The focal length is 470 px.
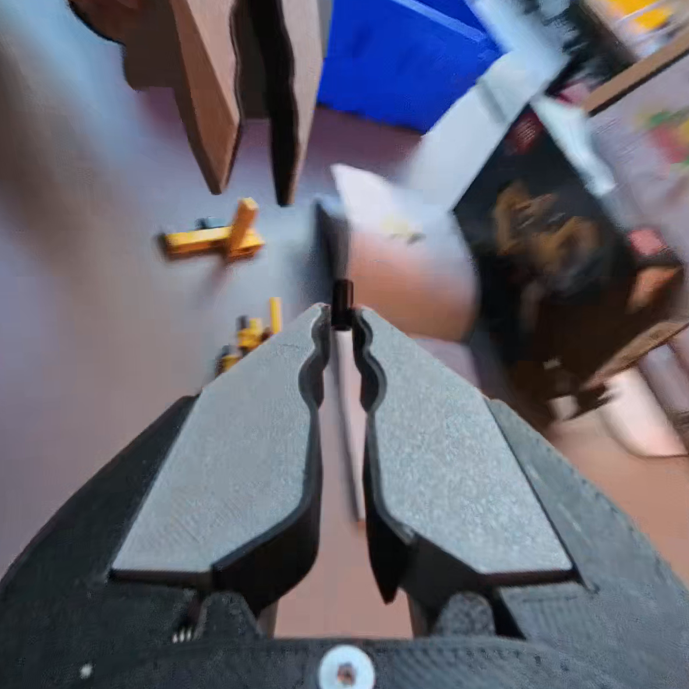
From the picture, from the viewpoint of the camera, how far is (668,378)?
299 millimetres

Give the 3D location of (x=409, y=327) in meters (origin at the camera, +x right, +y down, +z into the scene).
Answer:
(0.042, -0.010, 0.309)

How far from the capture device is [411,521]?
0.230 feet

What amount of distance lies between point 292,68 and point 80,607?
0.195 meters

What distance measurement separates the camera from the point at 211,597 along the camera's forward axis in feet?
0.203

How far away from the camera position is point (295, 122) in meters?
0.192

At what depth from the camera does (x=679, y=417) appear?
0.292 m

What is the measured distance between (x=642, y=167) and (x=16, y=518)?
43.5 cm

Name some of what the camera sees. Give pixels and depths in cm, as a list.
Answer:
- blurred black pin (342, 307): 14.6 cm

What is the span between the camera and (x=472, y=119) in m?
0.582

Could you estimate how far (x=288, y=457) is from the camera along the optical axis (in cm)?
8.1

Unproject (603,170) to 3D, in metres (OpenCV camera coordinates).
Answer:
(0.162, -0.108, 0.297)

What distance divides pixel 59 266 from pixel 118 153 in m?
0.094

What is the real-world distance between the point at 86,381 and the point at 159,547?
0.161 meters

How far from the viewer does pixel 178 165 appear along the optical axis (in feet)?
0.975
